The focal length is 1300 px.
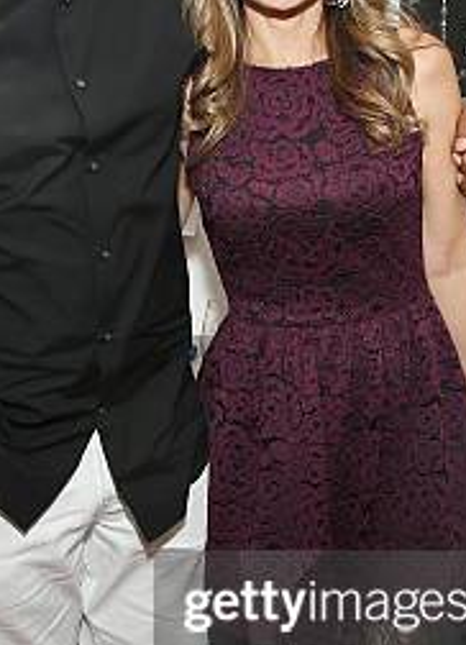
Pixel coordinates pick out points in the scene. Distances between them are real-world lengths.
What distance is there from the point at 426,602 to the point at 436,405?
0.29 meters

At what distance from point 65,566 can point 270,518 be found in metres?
0.29

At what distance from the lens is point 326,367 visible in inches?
69.4

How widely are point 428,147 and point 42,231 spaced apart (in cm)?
53

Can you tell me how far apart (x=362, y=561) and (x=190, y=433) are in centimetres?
31

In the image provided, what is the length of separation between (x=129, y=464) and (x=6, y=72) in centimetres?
54

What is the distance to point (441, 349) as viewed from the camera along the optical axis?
1790 millimetres

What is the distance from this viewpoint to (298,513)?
180cm

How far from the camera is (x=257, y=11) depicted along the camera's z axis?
176cm

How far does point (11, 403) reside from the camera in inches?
66.2

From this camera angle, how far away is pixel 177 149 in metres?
1.76

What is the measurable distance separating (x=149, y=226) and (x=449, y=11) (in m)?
0.66

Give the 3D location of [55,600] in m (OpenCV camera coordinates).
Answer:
(-0.25, 0.39, 1.79)

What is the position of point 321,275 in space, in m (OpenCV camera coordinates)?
(0.12, -0.06, 1.74)

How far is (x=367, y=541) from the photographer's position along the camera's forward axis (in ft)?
6.01

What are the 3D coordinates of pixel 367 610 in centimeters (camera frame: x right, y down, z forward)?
(19, 41, 185)

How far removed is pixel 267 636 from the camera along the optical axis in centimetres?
187

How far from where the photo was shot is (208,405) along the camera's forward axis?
185 centimetres
